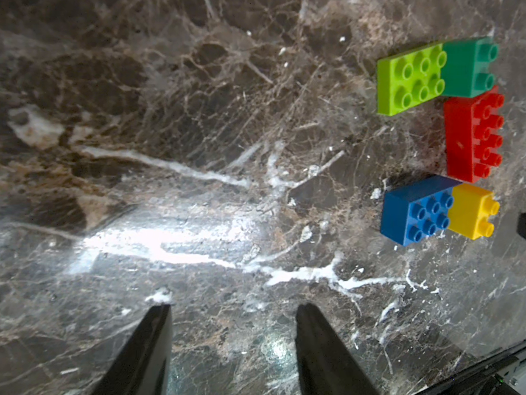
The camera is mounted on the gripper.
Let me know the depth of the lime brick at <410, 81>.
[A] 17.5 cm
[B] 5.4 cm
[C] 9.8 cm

A

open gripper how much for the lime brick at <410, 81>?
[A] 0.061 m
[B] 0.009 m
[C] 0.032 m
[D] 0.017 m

C

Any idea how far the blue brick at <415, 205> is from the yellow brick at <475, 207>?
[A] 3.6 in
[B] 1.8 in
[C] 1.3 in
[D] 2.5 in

B

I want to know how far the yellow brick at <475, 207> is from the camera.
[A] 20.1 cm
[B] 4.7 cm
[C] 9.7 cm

A

